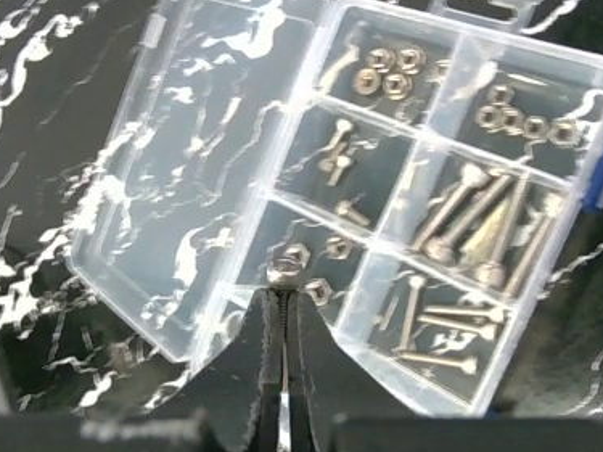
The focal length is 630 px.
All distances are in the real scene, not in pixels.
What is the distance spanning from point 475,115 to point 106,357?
0.26 metres

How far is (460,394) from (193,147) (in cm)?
20.4

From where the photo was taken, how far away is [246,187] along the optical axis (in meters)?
0.35

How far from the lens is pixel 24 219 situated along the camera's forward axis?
44.7 centimetres

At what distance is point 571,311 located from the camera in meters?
0.26

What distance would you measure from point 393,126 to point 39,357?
28.8 centimetres

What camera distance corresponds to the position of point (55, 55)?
44.9 centimetres

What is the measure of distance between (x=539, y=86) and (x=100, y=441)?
10.89 inches

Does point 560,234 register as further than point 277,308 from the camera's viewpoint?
Yes

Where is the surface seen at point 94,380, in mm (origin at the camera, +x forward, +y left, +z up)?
(397, 132, -98)

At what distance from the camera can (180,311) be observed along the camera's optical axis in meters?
0.37

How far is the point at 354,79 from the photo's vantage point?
0.32 metres

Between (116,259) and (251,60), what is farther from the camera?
(116,259)

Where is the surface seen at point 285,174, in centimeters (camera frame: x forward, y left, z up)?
(33.8, 0.9, 2.8)

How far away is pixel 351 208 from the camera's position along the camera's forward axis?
31.2cm

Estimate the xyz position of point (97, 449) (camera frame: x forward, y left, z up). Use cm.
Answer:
(3.6, 1.2, -1.3)

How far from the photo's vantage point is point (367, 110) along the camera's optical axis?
1.036ft

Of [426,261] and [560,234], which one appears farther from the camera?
[426,261]

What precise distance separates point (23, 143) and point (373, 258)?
308mm

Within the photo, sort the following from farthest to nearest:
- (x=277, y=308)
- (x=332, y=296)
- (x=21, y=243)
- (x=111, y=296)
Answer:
(x=21, y=243)
(x=111, y=296)
(x=332, y=296)
(x=277, y=308)

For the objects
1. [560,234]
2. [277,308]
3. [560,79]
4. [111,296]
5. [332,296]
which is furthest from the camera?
[111,296]

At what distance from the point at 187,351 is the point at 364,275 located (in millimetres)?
135

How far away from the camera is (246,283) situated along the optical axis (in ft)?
1.12
